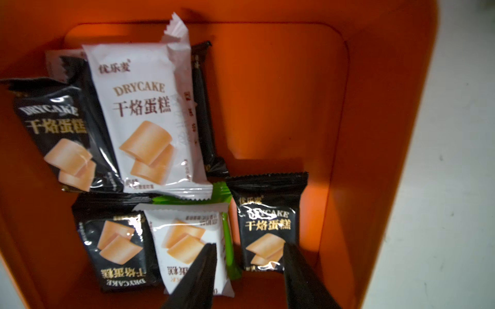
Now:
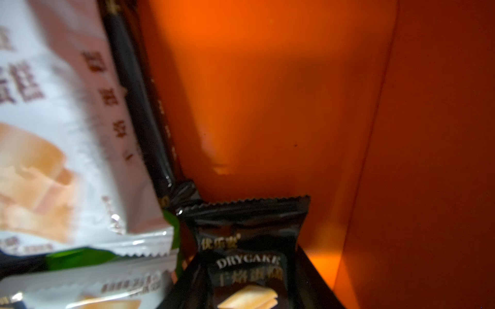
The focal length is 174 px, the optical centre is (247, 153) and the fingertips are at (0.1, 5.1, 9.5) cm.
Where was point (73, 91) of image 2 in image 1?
[182, 109]
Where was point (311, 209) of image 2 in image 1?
[308, 181]
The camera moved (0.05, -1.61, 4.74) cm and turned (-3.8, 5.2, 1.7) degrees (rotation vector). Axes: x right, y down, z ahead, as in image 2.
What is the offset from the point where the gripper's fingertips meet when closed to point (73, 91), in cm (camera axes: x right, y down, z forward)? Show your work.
Same point in image 1: (182, 109)
Lens distortion: small
With the camera's turn undone = (182, 109) rotated by (3.8, -5.2, -1.7) degrees = (160, 97)
Parallax in x = 160 - 73 = 87 px
Pixels from centre = 160 - 247 = -87 px
Depth = (focal length * move right - pixels from centre * move ahead) / parallax = (174 * 0.05 - (-87) * 4.74) / 87 = (8.7 - (-412.38)) / 87 = 421.08 / 87 = 4.8 cm
Right of the camera = (x - centre x) * depth / focal length = (73 - 247) * 4.8 / 174 = -4.8 cm
Down from the camera = (y - centre y) * depth / focal length = (91 - 153) * 4.8 / 174 = -1.7 cm
From the fingertips = (right, down, depth) - fingertips = (-4.8, -1.7, 4.8) - (0.1, 5.1, 9.5) = (-4.9, -6.8, -4.7) cm
Between the fingers? no
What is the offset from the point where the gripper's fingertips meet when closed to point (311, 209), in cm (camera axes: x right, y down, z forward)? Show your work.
Same point in image 1: (308, 181)
Lens distortion: small
With the camera's turn undone = (308, 181) rotated by (3.8, -5.2, -1.7) degrees = (291, 167)
Parallax in y = 167 - 209 = -42 px
Pixels from centre = 167 - 153 = 14 px
Depth = (focal length * move down - pixels from centre * move ahead) / parallax = (174 * (-1.61) - 14 * 4.74) / (-42) = (-280.14 - 66.36) / (-42) = -346.5 / (-42) = 8.2 cm
Right of the camera ~ 3.0 cm
Down from the camera ~ 2.5 cm
From the fingertips = (right, down, depth) - fingertips = (3.0, 2.5, 8.2) - (0.1, 5.1, 9.5) = (2.9, -2.6, -1.3) cm
Between the fingers? no
